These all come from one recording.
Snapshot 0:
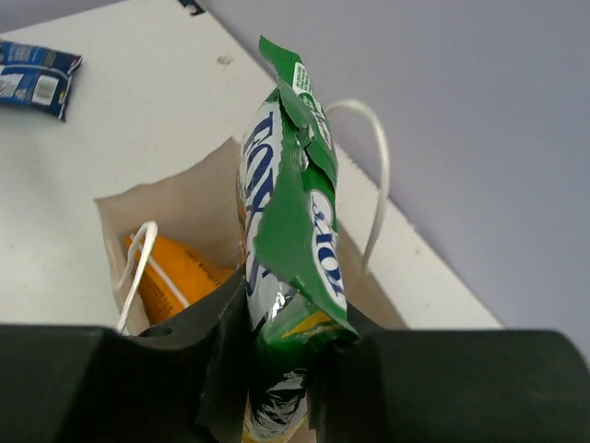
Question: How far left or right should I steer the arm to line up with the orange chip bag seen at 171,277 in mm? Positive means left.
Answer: 105

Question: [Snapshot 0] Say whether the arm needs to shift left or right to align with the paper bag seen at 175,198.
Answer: left

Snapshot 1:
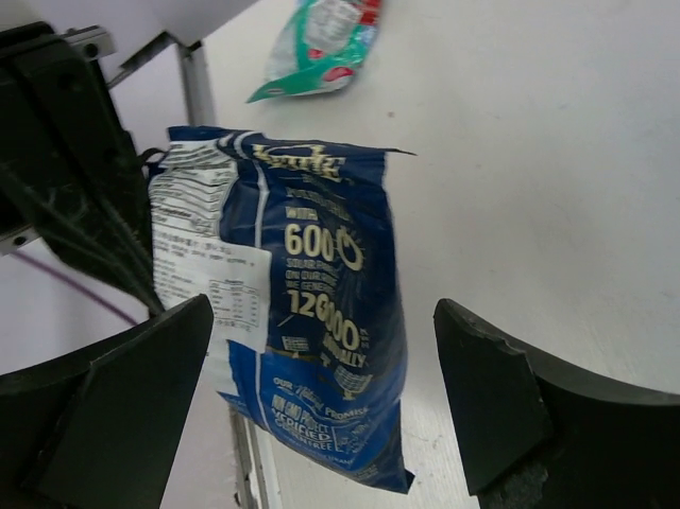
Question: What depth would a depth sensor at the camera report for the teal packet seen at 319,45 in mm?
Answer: 423

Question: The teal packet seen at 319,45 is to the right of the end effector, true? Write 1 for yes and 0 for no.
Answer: 0

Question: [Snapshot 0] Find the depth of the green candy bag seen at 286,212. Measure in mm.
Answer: 88

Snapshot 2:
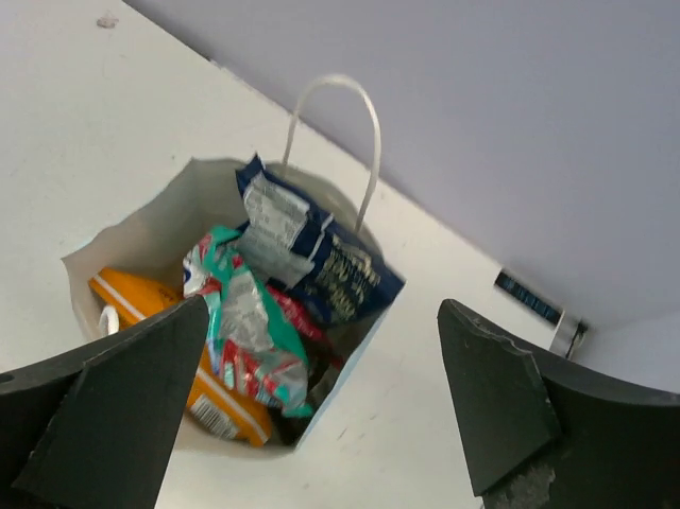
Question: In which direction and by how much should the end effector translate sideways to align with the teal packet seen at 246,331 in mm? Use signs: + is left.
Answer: 58

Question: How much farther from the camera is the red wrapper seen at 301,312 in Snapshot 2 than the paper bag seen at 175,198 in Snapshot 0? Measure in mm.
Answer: 79

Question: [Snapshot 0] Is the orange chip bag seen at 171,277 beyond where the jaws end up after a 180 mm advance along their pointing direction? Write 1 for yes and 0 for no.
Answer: 0

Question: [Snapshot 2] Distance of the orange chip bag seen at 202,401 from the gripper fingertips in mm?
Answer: 187

